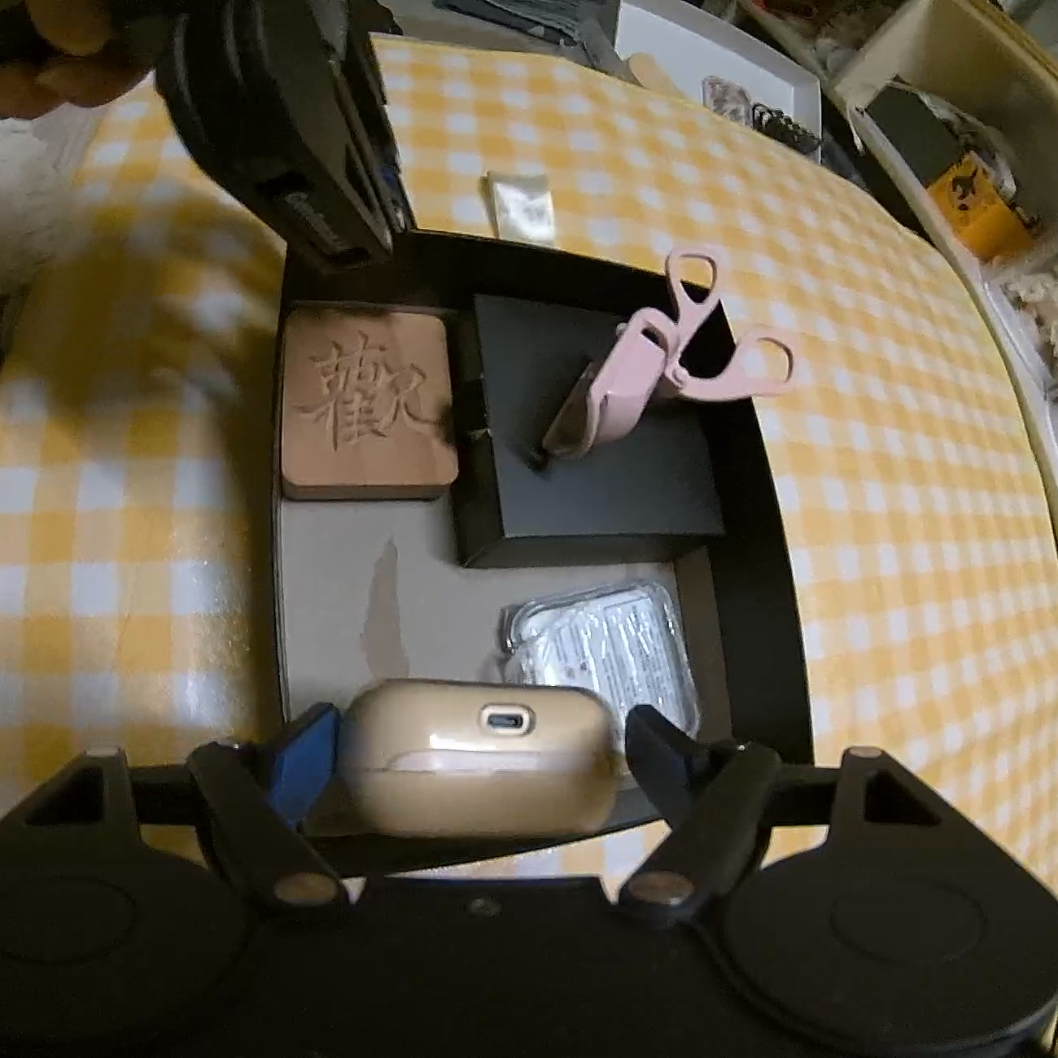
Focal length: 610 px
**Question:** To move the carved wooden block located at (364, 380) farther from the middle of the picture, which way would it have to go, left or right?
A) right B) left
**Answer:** B

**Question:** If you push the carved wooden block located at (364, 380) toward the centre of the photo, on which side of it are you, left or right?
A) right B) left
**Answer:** B

